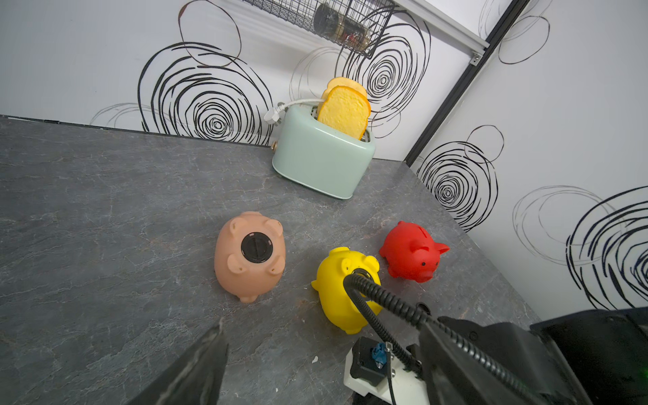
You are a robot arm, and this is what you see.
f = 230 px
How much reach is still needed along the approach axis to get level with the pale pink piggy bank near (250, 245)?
The pale pink piggy bank near (250, 245) is 197mm ahead.
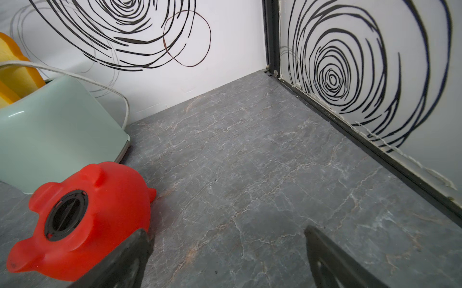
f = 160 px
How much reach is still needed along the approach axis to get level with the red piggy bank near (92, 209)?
The red piggy bank near (92, 209) is 47mm ahead.
